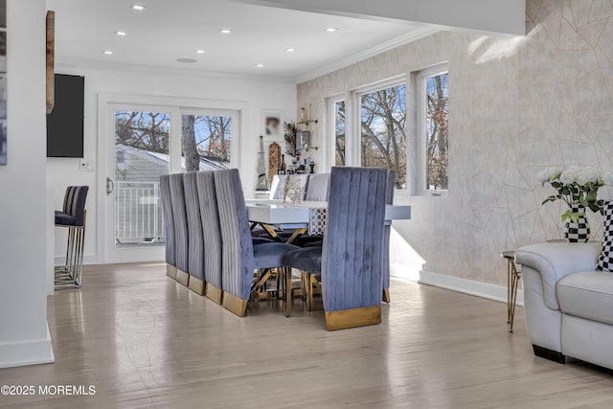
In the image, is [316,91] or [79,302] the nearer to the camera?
[79,302]

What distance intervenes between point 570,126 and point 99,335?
137 inches

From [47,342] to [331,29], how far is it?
3894 millimetres

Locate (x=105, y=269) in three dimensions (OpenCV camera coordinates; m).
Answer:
(-2.27, 0.74, 6.38)

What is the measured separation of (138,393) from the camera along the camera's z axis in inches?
96.7

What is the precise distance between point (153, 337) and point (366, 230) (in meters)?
1.47

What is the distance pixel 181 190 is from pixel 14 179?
7.56ft

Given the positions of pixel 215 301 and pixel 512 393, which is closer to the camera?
pixel 512 393

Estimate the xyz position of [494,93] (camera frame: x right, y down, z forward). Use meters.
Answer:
(1.57, -0.93, 4.70)

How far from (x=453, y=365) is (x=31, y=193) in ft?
7.64

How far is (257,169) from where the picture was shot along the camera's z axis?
7.79m

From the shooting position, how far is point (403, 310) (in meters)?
4.20

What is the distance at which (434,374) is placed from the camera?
2.72 metres

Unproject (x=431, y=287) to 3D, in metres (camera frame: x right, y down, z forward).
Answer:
(1.17, 0.78, 5.25)

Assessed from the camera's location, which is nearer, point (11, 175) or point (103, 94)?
point (11, 175)

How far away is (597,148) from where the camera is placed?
3814mm

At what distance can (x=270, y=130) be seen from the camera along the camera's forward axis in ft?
25.8

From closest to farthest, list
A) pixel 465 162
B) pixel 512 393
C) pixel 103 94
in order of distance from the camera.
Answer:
pixel 512 393 → pixel 465 162 → pixel 103 94

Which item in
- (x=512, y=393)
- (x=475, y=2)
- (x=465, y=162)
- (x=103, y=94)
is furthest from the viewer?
(x=103, y=94)

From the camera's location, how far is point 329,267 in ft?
11.6

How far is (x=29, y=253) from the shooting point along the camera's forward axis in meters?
2.89

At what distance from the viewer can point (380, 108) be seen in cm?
643

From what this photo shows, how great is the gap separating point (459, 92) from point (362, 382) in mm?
3300
